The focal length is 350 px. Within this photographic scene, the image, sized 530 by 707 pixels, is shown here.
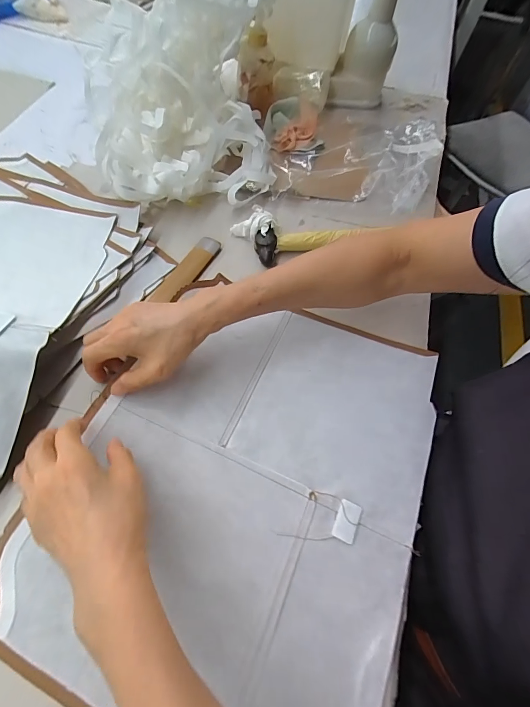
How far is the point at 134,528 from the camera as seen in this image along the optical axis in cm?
22.8

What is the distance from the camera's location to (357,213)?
53.7 centimetres

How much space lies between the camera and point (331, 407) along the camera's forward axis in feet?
1.227

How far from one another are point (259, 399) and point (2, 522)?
9.98 inches

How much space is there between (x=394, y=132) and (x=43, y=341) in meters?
0.605

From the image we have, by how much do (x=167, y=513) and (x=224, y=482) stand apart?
0.057m

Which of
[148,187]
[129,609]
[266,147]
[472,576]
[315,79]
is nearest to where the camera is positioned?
[129,609]

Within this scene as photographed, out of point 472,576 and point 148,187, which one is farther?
point 148,187

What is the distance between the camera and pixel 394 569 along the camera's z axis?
30.6 centimetres

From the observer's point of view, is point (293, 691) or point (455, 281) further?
point (455, 281)

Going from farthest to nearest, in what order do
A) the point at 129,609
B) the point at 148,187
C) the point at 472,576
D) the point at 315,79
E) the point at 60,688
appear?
the point at 315,79, the point at 148,187, the point at 472,576, the point at 60,688, the point at 129,609

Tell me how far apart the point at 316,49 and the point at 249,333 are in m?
0.640

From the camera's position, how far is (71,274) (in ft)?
1.303

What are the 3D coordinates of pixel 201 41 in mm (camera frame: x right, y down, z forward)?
(-97, -469, 508)

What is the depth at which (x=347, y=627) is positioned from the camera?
28.4 cm

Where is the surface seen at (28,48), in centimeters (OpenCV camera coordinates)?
(-52.6, -67.6, 72.3)

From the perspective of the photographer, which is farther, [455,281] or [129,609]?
[455,281]

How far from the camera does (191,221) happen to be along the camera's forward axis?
19.43 inches

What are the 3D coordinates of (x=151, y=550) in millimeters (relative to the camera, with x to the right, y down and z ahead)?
(-97, 166, 293)

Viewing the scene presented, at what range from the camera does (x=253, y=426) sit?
355 millimetres

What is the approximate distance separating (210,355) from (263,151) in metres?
0.335

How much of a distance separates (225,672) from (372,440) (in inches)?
8.82

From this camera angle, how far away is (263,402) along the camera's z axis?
367 mm
